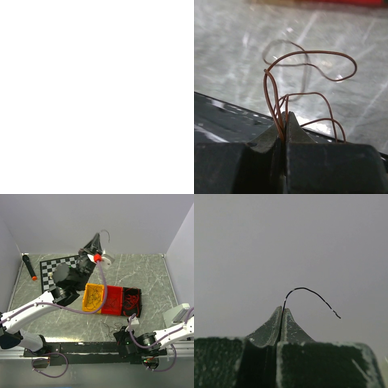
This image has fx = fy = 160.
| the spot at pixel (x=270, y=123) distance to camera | 24.3 cm. |
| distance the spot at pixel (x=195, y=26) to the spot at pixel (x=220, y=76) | 15.1 cm. |
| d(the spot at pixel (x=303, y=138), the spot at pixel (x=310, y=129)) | 13.0 cm. |
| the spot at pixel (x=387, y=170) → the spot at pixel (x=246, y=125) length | 20.5 cm. |
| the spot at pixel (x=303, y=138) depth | 8.5 cm. |
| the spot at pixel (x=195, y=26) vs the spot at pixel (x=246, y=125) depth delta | 8.8 cm. |
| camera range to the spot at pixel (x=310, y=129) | 21.2 cm. |
